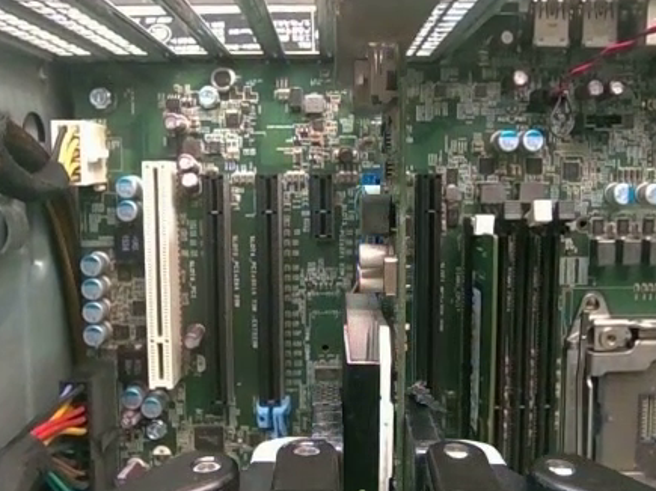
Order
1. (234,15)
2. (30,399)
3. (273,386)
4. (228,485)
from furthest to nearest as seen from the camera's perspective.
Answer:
(273,386) > (30,399) > (234,15) > (228,485)

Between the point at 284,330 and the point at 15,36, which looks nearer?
the point at 15,36

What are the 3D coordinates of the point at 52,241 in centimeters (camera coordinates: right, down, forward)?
(-10.4, -0.2, 22.6)

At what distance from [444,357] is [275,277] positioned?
74 millimetres

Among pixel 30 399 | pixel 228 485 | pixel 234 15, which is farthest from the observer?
pixel 30 399

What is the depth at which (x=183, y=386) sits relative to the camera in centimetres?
24.0

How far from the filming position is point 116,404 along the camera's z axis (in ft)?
0.771

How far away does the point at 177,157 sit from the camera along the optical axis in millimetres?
230

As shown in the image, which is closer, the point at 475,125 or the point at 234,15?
the point at 234,15

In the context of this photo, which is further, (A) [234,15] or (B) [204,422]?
(B) [204,422]

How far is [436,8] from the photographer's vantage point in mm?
127

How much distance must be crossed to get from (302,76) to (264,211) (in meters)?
0.054

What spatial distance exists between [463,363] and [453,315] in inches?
0.77

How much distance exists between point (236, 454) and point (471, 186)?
0.469 ft

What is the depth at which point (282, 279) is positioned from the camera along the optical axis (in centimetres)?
23.4

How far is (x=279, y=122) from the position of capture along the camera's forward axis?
229mm

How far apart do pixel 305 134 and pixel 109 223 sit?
0.275 ft

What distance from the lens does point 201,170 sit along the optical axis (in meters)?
0.229

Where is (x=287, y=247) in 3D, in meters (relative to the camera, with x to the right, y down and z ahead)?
(-0.016, 0.001, 0.234)

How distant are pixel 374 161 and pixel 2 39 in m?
0.132

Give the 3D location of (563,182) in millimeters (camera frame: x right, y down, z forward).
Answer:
(93, -25, 230)

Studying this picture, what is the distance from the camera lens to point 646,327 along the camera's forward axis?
9.15 inches

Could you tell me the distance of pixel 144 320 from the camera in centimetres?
23.8
